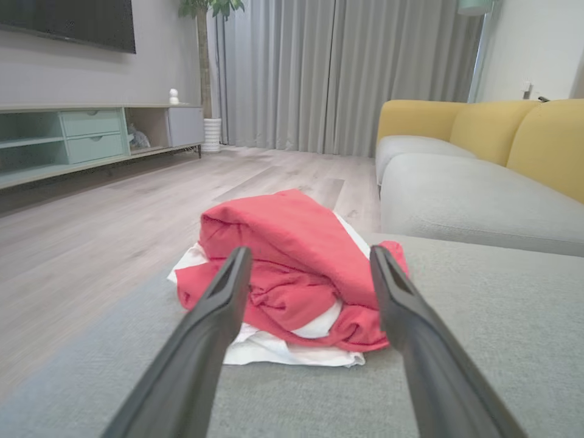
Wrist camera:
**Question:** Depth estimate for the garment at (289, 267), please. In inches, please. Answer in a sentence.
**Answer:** From where the picture was taken, the garment at (289, 267) is about 9.9 in away.

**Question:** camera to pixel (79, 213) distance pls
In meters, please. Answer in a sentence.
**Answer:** Pixel (79, 213) lies at roughly 1.557 m from the camera.

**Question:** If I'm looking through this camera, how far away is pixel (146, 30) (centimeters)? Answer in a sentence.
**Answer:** The estimated depth of pixel (146, 30) from the camera is 258.3 cm.

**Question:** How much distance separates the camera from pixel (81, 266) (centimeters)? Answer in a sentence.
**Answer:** The camera is separated from pixel (81, 266) by 108.4 cm.

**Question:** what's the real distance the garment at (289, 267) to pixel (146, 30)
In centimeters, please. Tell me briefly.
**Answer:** Straight-line distance, the garment at (289, 267) to pixel (146, 30): 309.9 cm.

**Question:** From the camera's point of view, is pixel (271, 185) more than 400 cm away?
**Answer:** no

